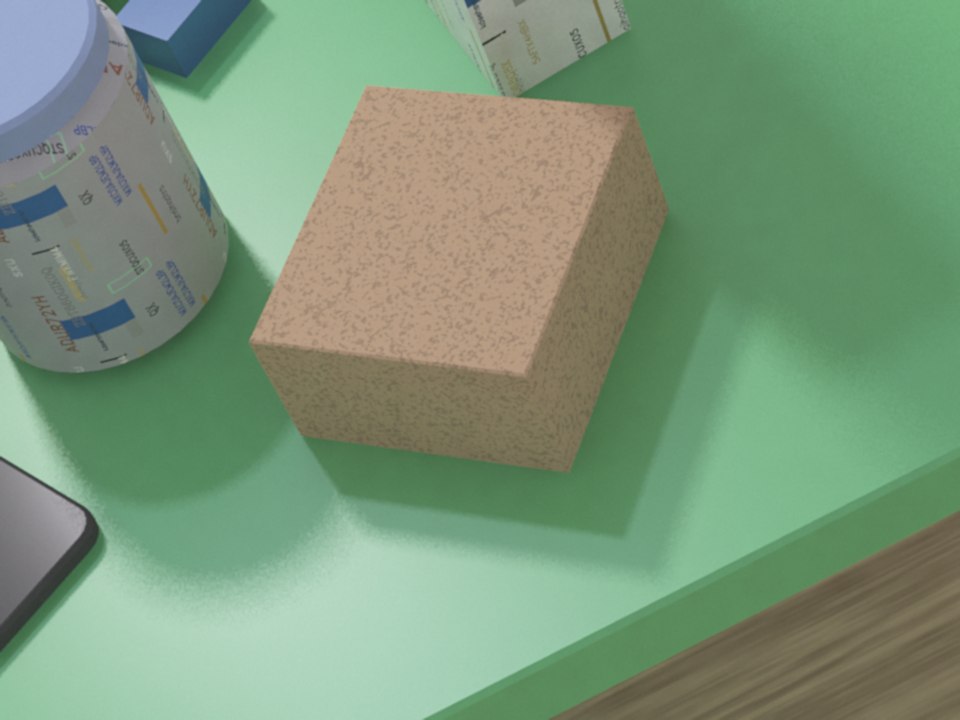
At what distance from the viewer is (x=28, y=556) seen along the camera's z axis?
95.6 centimetres

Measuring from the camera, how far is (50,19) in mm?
935

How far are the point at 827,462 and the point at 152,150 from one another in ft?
0.798

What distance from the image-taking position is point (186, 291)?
993 mm

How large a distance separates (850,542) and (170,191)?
0.254 metres

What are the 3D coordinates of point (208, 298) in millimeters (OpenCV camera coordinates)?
(-93, -21, 1004)

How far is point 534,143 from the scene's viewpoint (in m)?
0.940

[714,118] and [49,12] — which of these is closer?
[49,12]

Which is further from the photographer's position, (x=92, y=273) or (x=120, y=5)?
(x=120, y=5)

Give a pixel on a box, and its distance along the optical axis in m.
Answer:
(464, 276), 0.915 m

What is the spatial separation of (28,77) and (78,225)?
0.053 meters

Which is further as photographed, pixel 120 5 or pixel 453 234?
pixel 120 5

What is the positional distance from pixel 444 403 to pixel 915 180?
175 millimetres

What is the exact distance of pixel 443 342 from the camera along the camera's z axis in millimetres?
901

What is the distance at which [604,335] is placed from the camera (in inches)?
36.96

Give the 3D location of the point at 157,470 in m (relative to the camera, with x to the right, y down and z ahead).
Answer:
(-0.107, 0.037, 0.973)

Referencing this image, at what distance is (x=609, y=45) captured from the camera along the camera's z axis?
1.032 m

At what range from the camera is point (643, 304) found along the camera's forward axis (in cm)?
95.8
